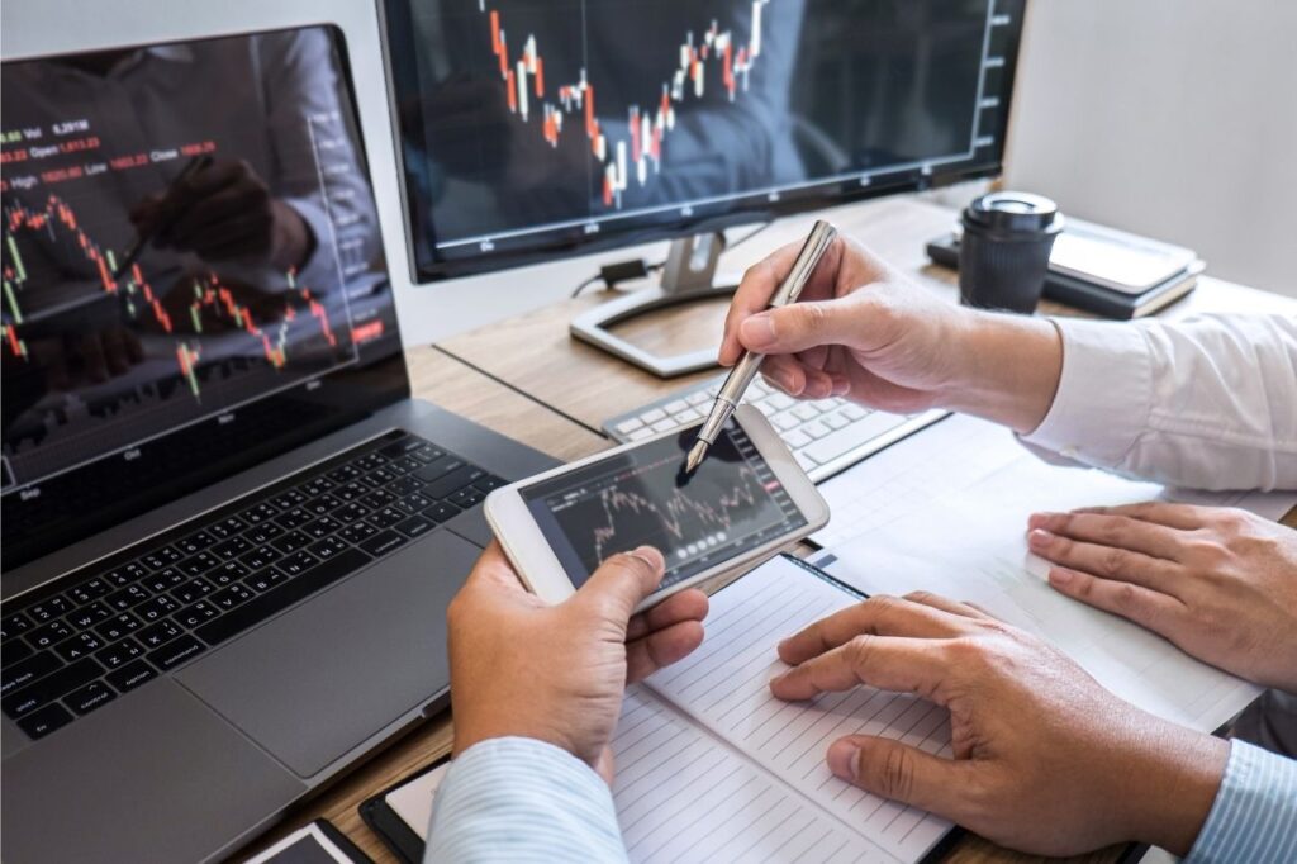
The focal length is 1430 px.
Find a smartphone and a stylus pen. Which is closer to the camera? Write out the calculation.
Smartphone: pixel (657, 508), depth ≈ 60.9 cm
Stylus pen: pixel (750, 357), depth ≈ 67.1 cm
Compare the depths: 60.9 < 67.1
Closer to the camera: smartphone
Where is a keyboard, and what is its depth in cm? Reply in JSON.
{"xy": [793, 419], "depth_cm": 77.8}
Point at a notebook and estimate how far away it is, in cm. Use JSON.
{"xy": [741, 749], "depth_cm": 56.9}
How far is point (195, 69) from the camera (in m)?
0.668
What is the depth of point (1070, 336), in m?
0.740
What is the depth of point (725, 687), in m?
0.595
